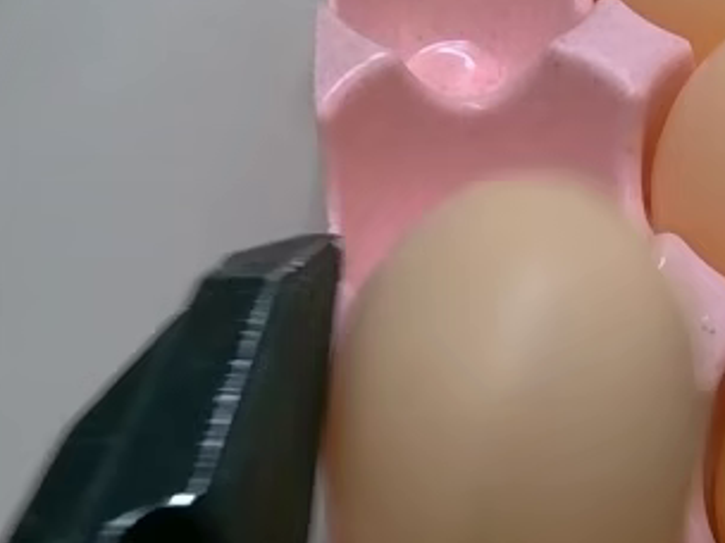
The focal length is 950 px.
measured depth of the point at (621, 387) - 0.084 metres
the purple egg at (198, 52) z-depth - not in frame
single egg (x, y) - (513, 410)
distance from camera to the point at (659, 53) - 0.136 metres
